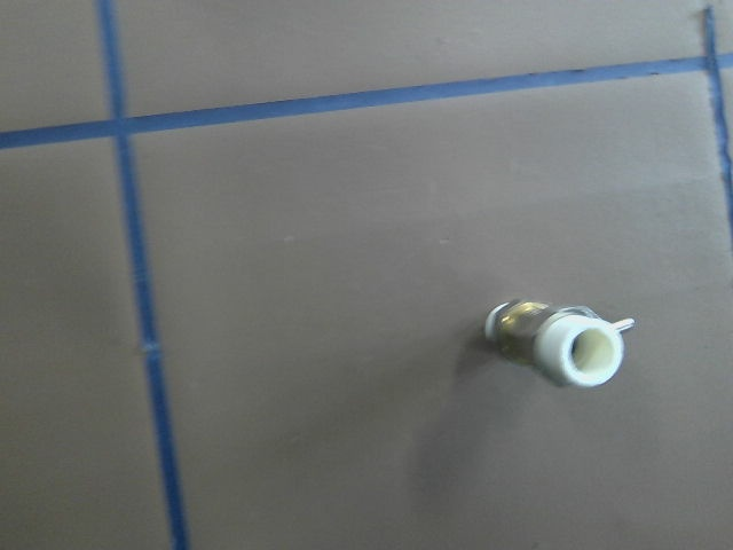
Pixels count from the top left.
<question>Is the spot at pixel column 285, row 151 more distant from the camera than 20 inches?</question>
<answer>nope</answer>
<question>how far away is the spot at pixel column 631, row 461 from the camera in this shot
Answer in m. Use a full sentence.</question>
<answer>Looking through the camera, the spot at pixel column 631, row 461 is about 0.363 meters away.</answer>
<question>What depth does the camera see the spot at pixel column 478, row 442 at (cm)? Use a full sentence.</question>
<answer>In camera coordinates, the spot at pixel column 478, row 442 has a depth of 34.9 centimeters.</answer>
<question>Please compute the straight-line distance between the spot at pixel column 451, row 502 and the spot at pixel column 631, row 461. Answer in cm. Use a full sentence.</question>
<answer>Between the spot at pixel column 451, row 502 and the spot at pixel column 631, row 461, the distance is 12.8 centimeters.</answer>
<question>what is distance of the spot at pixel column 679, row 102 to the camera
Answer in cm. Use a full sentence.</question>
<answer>The depth of the spot at pixel column 679, row 102 is 37.0 centimeters.</answer>
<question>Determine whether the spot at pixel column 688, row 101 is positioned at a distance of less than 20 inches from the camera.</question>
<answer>yep</answer>
